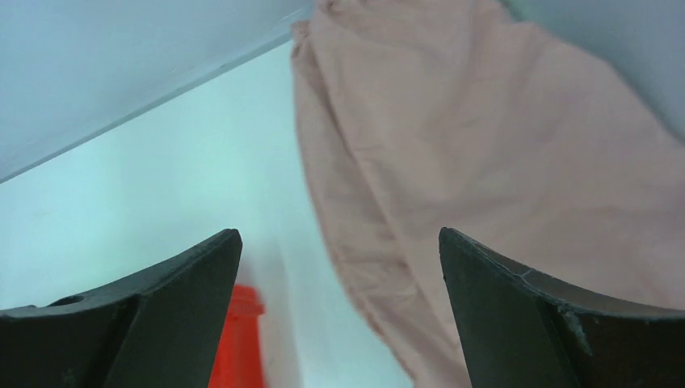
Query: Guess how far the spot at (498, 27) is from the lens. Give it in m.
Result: 0.392
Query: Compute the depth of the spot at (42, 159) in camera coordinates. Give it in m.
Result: 0.538
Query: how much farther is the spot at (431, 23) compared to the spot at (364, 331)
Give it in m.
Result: 0.062
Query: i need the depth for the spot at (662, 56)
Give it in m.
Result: 0.307
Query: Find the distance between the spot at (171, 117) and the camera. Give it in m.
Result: 0.501
